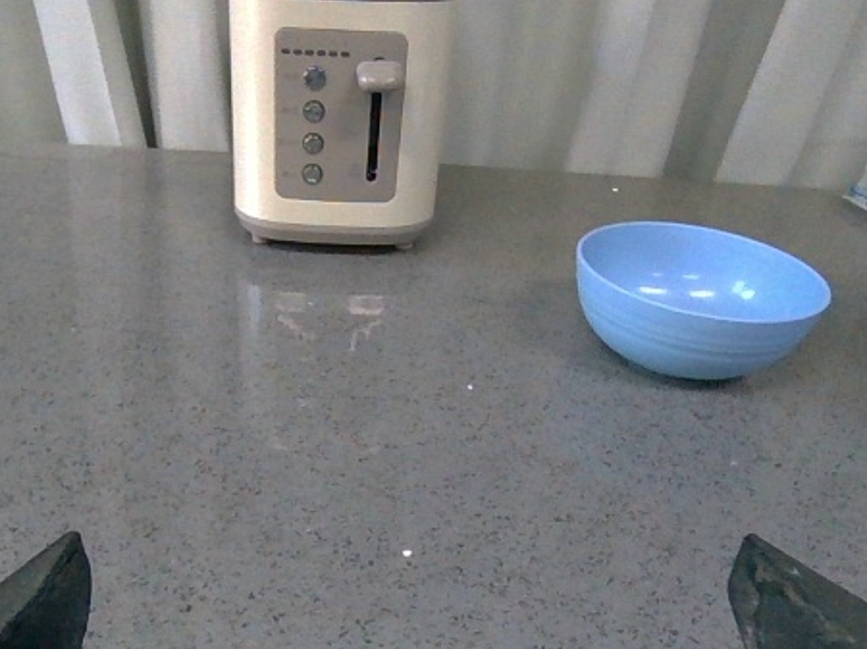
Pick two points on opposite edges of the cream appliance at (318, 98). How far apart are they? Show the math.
True span ≈ 14.2 cm
Edge pixels: (233, 96), (444, 102)
Span in the image = √((444 - 233)² + (102 - 96)²) = 211 px
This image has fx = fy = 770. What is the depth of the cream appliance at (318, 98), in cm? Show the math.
Distance from the camera = focal length · true span / span in the image = 770 · 14.2 / 211 = 51.8 cm
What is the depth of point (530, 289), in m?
0.53
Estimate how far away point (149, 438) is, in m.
0.37
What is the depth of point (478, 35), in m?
0.71
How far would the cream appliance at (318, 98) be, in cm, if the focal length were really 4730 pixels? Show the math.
Distance from the camera = focal length · true span / span in the image = 4730 · 14.2 / 211 = 318.3 cm
